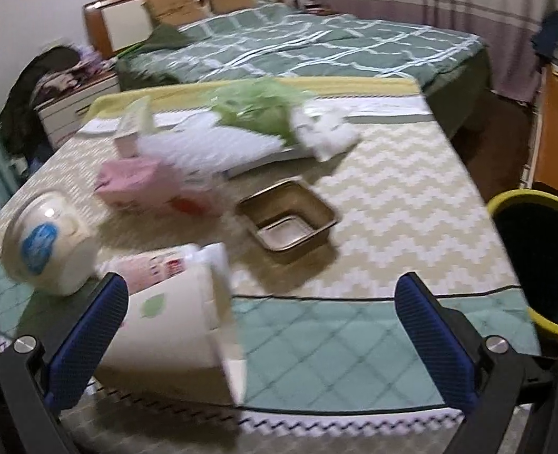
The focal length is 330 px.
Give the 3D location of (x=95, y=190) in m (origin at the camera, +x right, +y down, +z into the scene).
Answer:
(-0.177, -0.032, 0.277)

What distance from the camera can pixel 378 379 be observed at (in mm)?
183

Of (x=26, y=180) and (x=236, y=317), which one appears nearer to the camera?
(x=236, y=317)

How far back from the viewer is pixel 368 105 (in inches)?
17.66

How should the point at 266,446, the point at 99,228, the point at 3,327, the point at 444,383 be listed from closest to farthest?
the point at 444,383 → the point at 266,446 → the point at 3,327 → the point at 99,228

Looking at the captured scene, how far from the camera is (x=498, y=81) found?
85.65 inches

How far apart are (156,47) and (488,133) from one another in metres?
2.341

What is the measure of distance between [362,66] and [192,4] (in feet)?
5.822

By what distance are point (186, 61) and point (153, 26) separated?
1083mm

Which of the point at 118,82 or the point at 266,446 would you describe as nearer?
the point at 266,446

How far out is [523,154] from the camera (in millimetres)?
1648

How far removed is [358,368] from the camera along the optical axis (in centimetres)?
19.0

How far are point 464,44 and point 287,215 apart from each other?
186.3 centimetres

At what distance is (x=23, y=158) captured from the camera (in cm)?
158.9

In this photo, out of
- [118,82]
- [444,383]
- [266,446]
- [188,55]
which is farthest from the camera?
[118,82]

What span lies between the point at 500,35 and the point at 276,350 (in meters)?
3.073

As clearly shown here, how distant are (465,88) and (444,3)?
1622 mm

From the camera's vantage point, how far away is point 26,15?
4.475 ft

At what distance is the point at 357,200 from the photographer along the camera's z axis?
1.010 ft

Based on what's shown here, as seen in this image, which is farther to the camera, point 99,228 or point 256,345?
point 99,228

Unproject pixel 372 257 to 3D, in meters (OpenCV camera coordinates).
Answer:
(0.076, 0.026, 0.256)

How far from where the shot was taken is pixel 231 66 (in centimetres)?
124.0

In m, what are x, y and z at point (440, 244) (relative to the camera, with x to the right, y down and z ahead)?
(0.140, 0.018, 0.257)
